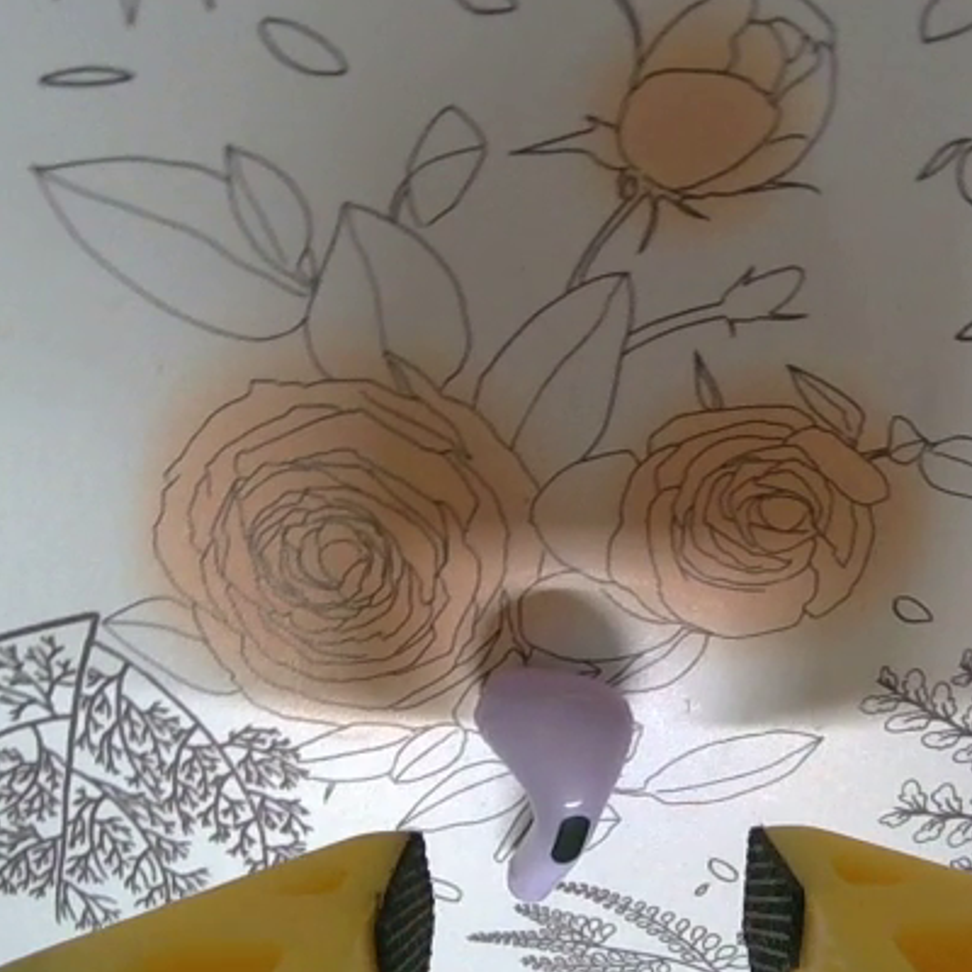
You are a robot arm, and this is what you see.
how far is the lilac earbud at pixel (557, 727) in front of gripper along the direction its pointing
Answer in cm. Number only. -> 1.2
